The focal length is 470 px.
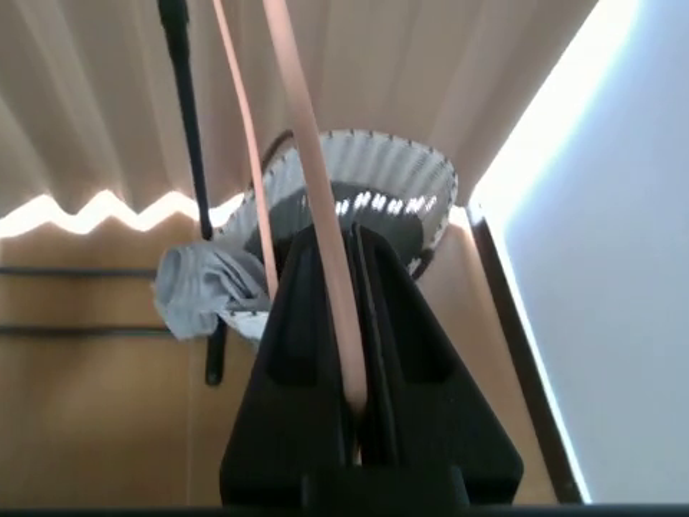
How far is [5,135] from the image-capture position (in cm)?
89.6

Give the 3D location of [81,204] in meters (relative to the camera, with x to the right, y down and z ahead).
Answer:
(-0.666, -0.136, 1.133)

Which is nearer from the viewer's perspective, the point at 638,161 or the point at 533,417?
the point at 638,161

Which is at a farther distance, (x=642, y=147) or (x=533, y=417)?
(x=533, y=417)

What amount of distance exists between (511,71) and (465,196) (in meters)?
0.375

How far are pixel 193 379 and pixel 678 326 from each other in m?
0.895

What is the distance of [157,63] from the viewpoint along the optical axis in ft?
2.774

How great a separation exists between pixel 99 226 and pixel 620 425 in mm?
1200

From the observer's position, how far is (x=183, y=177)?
3.744 feet

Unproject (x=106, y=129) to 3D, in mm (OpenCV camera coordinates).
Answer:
(-503, -273, 953)

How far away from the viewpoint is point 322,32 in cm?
85.8

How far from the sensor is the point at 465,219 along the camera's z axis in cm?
127.4

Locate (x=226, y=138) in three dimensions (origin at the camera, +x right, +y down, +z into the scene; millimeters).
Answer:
(-266, -271, 1040)

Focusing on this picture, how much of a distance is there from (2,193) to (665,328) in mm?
1364

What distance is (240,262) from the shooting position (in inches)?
27.05

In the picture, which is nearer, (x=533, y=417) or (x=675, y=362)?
(x=675, y=362)

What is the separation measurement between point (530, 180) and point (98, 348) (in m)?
1.014

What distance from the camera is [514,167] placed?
1088 mm

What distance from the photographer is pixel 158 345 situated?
1.018 m

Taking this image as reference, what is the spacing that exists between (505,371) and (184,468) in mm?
736

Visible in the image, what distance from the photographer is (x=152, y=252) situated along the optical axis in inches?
44.78
